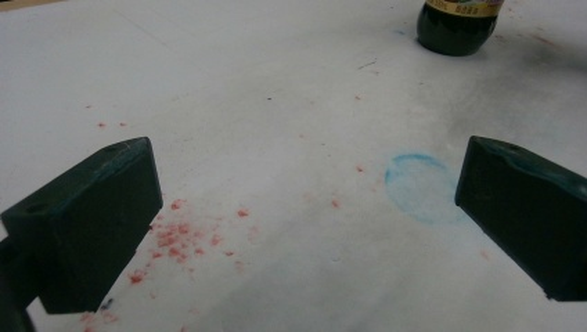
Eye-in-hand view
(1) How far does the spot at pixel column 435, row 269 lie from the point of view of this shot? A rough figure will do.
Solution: The spot at pixel column 435, row 269 sits about 13 cm away.
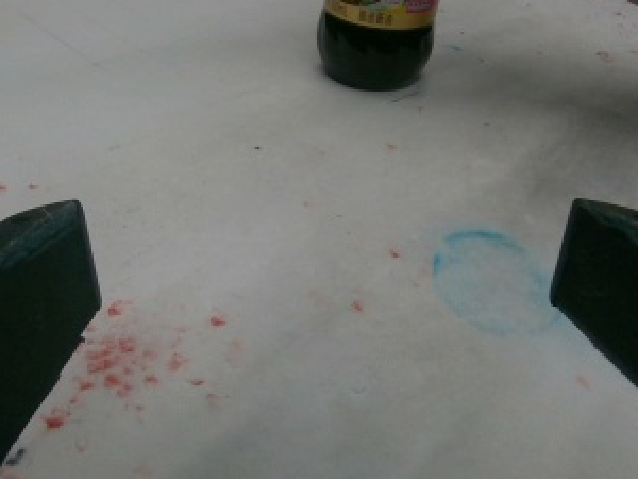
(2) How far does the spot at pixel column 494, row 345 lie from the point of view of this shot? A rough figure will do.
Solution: The spot at pixel column 494, row 345 sits about 15 cm away.
